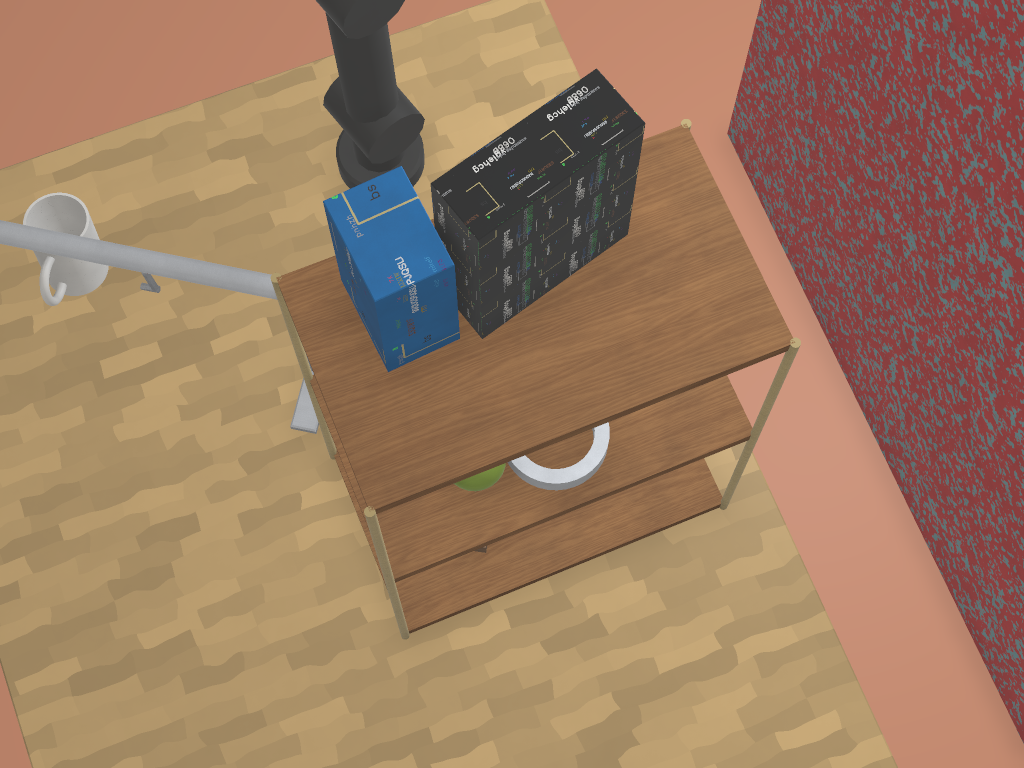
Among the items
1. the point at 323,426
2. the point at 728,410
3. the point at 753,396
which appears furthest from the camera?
the point at 753,396

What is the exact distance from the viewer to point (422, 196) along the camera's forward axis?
6.891 ft

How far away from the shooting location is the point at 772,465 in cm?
269.6

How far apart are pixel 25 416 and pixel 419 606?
508 mm

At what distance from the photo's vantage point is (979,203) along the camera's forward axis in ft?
6.663

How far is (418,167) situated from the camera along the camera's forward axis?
6.818 ft

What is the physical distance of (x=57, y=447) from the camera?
6.551ft

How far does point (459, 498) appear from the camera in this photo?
1698 mm

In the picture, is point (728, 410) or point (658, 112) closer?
point (728, 410)

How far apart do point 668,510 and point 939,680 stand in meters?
0.833

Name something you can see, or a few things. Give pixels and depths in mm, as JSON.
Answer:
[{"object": "mug", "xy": [62, 267], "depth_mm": 1888}]

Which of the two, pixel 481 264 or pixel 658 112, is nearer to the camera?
pixel 481 264

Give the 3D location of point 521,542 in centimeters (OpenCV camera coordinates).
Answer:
(1.1, 17.6, 194.6)

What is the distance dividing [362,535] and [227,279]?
34.4 centimetres

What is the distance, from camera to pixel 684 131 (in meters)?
1.543

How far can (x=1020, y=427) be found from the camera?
2151 millimetres

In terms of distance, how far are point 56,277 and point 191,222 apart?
0.224 m

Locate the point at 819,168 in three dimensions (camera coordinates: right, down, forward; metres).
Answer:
(0.441, -0.309, 2.513)
